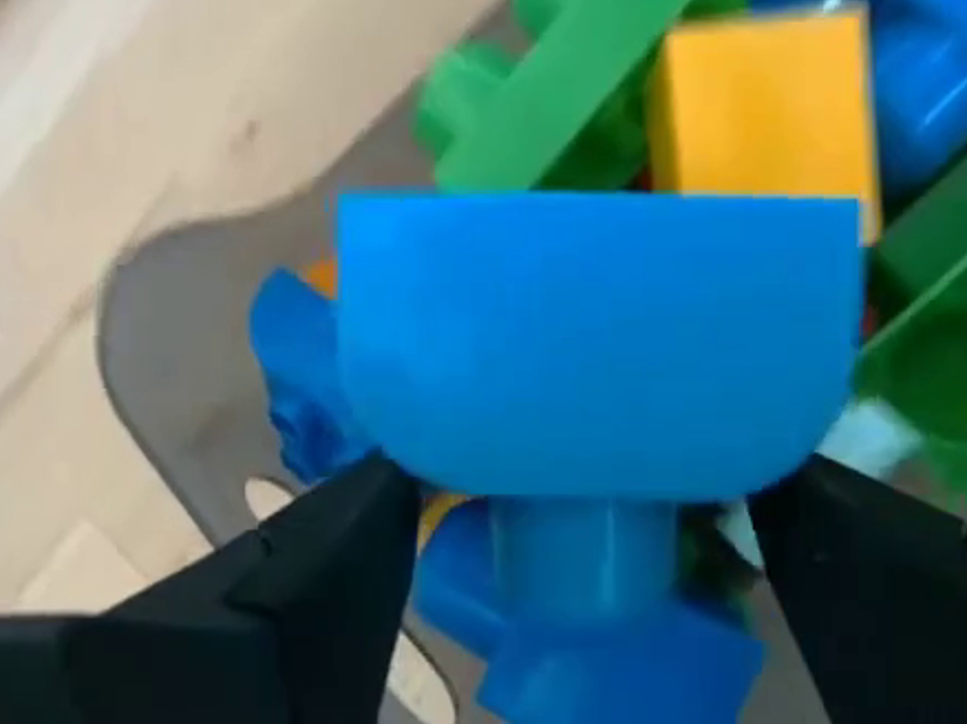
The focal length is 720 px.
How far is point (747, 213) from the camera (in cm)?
7.3
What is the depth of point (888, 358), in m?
0.116
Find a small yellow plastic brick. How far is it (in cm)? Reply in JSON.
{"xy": [758, 93], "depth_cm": 11.2}
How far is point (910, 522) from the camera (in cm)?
7.4
